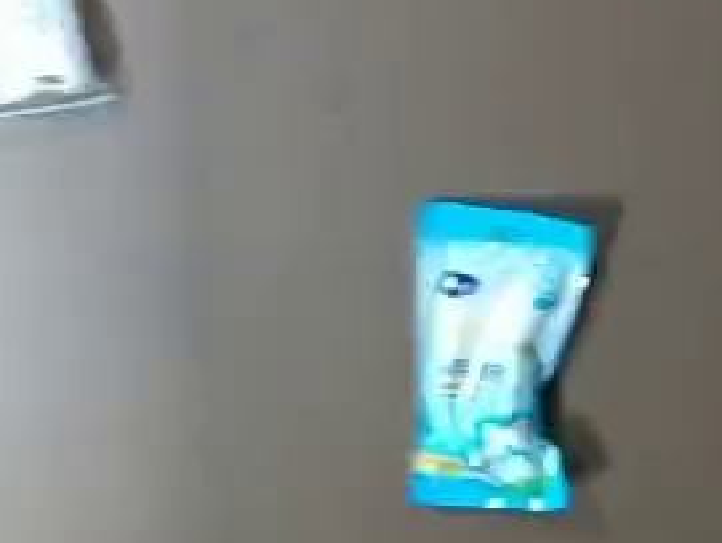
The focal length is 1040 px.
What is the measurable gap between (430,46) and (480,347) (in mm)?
163

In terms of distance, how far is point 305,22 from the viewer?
1.777 ft

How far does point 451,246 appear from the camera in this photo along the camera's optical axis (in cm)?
55.8

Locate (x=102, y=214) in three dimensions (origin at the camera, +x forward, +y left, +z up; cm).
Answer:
(57.4, 14.1, 3.1)

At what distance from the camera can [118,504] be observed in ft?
2.018

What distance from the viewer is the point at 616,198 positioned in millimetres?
551

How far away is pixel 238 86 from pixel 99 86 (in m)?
0.074

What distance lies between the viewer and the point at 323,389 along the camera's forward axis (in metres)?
0.589

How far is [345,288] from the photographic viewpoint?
57.4 centimetres

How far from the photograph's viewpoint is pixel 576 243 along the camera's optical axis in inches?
21.44

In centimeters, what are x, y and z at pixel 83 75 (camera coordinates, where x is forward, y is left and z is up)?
(53.8, 14.2, 10.1)

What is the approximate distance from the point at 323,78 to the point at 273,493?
0.793 ft

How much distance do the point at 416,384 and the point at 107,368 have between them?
0.579 ft

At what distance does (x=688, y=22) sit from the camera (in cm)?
52.7

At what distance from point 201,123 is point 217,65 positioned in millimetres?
32

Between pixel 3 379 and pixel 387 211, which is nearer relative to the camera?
pixel 387 211

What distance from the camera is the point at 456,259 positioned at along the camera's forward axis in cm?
55.8

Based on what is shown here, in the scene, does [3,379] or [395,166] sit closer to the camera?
[395,166]

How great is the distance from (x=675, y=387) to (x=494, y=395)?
0.344 feet

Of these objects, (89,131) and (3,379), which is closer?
(89,131)

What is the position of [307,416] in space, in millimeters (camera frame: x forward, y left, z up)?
(594, 30, -83)
